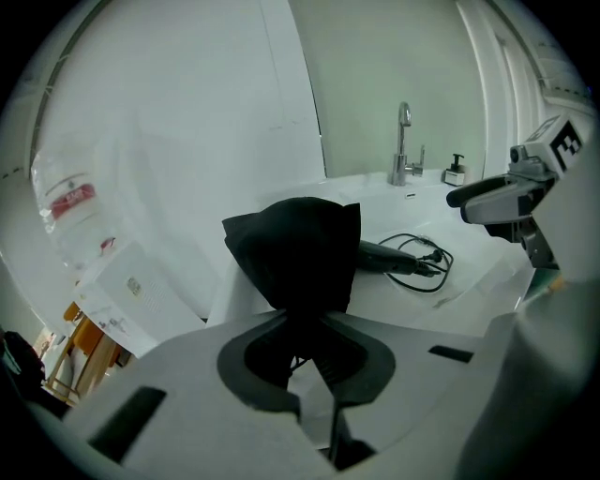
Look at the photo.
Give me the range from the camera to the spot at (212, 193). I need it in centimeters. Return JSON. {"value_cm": 43}
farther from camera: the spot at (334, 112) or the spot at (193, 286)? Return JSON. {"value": "spot at (193, 286)"}
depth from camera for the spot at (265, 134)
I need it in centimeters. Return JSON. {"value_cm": 36}
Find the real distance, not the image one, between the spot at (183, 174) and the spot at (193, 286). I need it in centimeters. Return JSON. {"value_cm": 57}
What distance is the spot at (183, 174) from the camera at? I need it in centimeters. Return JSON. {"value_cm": 39}
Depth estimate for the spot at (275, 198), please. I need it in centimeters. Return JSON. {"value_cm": 45}
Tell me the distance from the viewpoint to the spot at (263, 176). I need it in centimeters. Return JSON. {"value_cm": 43}
